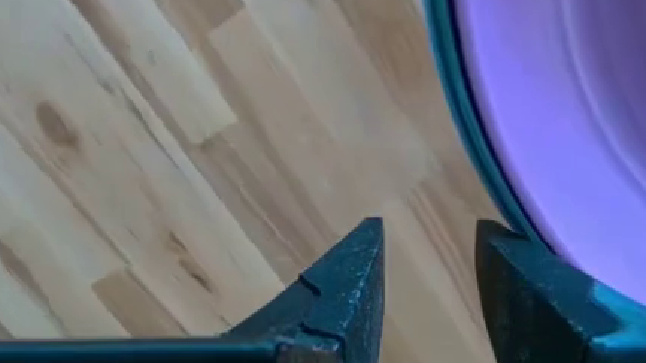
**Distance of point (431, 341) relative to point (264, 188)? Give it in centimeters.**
I get 15.5 centimeters.

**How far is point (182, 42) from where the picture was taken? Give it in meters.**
Close to 0.292 meters.

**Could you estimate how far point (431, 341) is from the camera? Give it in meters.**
Depth: 0.333 meters.

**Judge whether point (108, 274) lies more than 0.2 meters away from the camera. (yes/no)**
Yes.

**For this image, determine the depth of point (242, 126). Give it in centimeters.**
Looks like 30.3 centimeters.

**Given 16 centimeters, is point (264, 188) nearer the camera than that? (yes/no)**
No.

